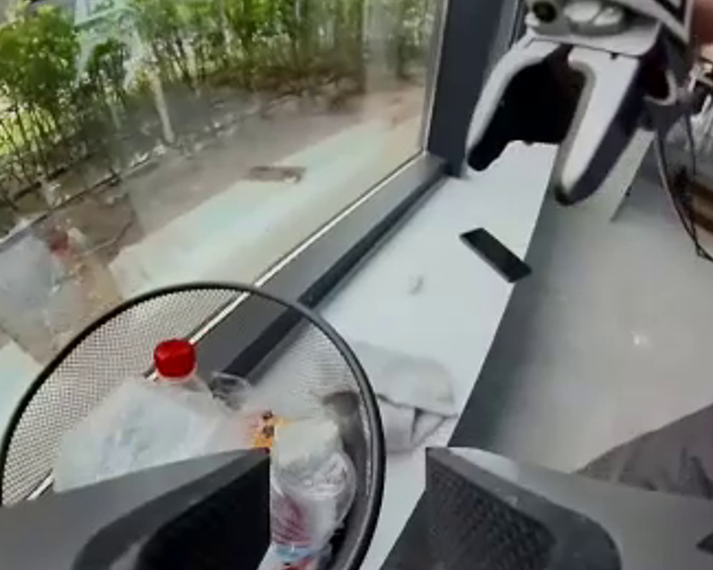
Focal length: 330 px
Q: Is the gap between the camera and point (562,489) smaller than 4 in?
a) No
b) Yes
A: b)
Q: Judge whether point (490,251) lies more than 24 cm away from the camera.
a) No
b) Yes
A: b)
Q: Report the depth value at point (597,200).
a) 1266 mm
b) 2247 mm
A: a)
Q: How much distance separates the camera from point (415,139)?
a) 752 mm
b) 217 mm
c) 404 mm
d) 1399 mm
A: a)
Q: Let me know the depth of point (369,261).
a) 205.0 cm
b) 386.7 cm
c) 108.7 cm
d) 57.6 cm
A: d)
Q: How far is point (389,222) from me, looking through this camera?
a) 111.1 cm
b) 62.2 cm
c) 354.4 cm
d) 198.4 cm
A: b)
